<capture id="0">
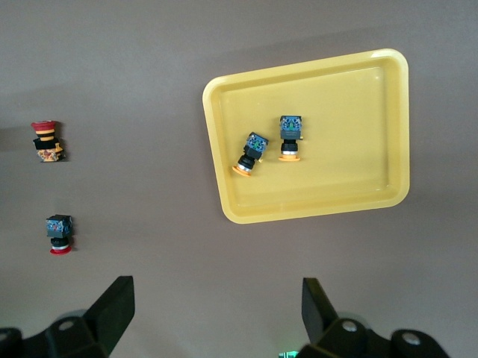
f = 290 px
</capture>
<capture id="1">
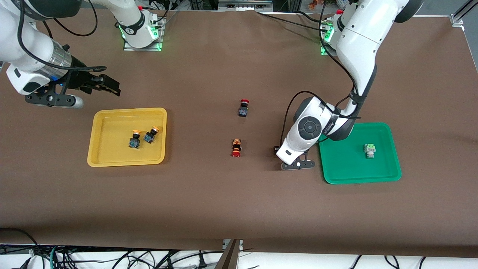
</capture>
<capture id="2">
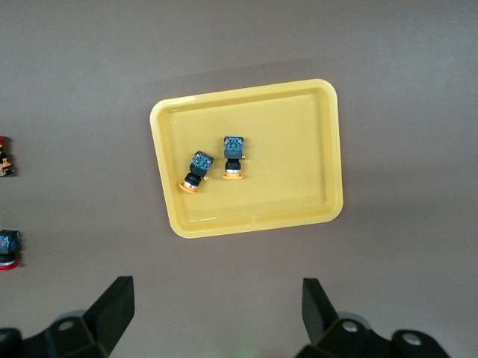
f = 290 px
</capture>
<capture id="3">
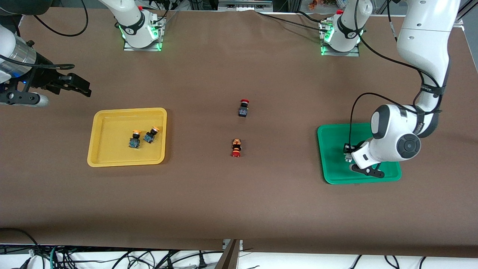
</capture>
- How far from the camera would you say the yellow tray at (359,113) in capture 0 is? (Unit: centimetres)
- around 50.1 centimetres
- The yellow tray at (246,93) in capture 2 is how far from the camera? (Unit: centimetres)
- around 51.0 centimetres
